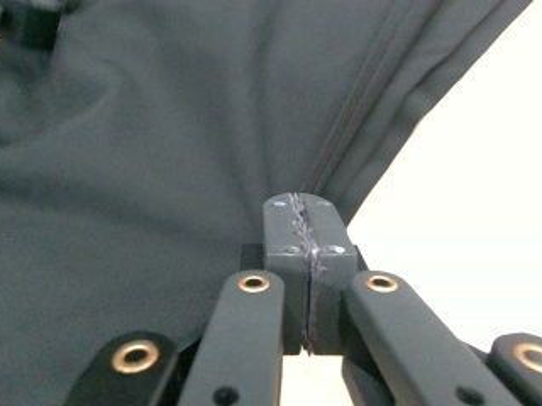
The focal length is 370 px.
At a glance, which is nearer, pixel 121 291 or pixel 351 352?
pixel 351 352

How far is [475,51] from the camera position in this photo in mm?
143

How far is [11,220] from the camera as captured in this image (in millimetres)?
166

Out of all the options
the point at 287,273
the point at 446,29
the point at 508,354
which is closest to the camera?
the point at 508,354

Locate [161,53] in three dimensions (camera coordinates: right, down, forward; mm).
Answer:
(-54, -75, 181)

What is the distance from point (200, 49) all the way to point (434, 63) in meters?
0.10

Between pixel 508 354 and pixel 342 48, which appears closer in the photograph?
pixel 508 354

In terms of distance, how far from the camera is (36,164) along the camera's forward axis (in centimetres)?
16.8

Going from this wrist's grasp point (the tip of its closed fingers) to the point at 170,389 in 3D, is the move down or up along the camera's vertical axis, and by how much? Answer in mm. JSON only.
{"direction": "down", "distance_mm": 19}

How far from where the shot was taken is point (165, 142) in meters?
0.17

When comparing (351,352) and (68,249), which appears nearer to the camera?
(351,352)

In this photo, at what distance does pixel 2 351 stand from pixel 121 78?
12.8 centimetres

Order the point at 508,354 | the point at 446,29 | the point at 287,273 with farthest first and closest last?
the point at 446,29, the point at 287,273, the point at 508,354

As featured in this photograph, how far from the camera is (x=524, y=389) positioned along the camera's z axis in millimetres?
51

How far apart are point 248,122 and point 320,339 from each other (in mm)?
110

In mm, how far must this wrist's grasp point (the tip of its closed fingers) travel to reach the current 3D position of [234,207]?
57

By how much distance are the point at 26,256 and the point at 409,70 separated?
0.18 m

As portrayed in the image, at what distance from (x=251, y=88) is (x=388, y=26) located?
0.210ft

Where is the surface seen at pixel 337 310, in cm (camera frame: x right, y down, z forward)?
(1.5, 2.3, 8.1)

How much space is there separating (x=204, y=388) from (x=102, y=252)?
0.430ft

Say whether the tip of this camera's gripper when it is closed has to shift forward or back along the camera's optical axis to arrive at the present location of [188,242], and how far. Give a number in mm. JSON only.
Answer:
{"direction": "forward", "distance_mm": 50}

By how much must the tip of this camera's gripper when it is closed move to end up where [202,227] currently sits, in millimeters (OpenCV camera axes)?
(-37, 4, 51)

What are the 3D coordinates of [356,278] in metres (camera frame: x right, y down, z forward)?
(0.017, 0.015, 0.073)

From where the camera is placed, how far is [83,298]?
15.4 centimetres

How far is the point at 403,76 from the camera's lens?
151 mm

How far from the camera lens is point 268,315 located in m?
0.06

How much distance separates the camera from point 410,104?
149 mm
